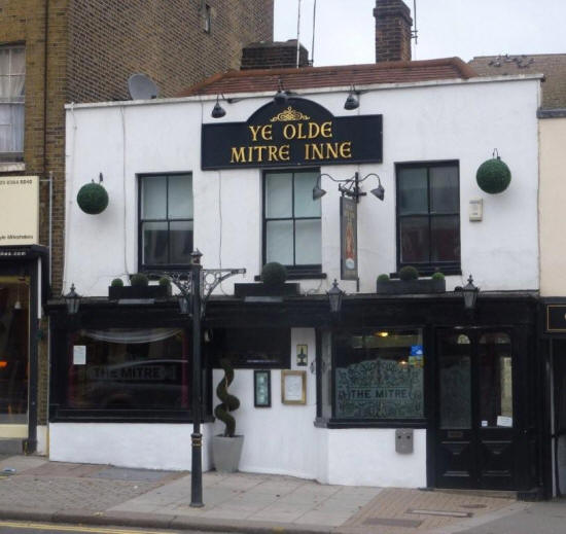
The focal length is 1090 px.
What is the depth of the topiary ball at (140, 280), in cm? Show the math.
Edge pixels: (130, 280), (148, 280)
True span ≈ 30.2 cm
Span in the image = 148 − 130 = 18 px
Depth = focal length × true span ÷ span in the image = 1090 × 30.2 ÷ 18 = 1828.8 cm
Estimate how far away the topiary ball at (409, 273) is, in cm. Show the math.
Edge pixels: (398, 273), (418, 273)
True span ≈ 30.3 cm
Span in the image = 418 − 398 = 20 px
Depth = focal length × true span ÷ span in the image = 1090 × 30.3 ÷ 20 = 1651.3 cm
